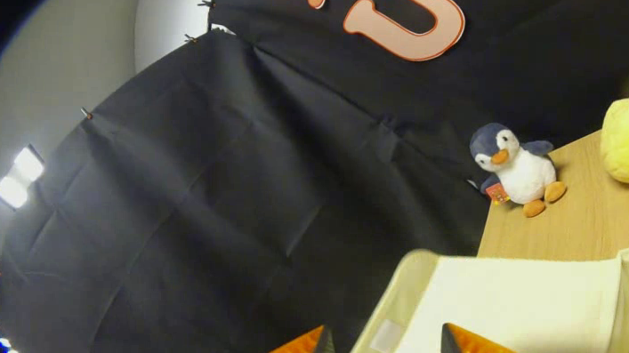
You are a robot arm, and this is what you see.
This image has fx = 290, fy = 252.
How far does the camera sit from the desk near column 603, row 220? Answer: 294 millimeters
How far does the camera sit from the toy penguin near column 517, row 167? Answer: 451 millimeters
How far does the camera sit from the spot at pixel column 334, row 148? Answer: 981 millimeters
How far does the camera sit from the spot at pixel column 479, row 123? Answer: 755 millimeters
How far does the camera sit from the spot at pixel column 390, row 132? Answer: 953 millimeters
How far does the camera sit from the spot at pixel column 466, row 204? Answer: 889 millimeters
